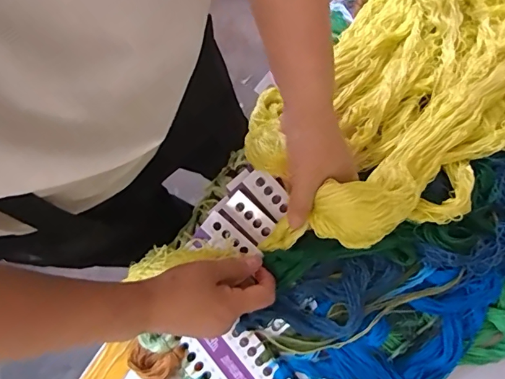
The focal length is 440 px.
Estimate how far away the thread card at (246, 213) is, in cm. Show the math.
Endpoints: (227, 197), (268, 235)
Real size ≈ 6.3 cm
Size in the image = sqrt((268 - 227)^2 + (235 - 197)^2) = 56 px
Distance = focal length * real size / size in the image = 440 * 6.3 / 56 = 49.5 cm
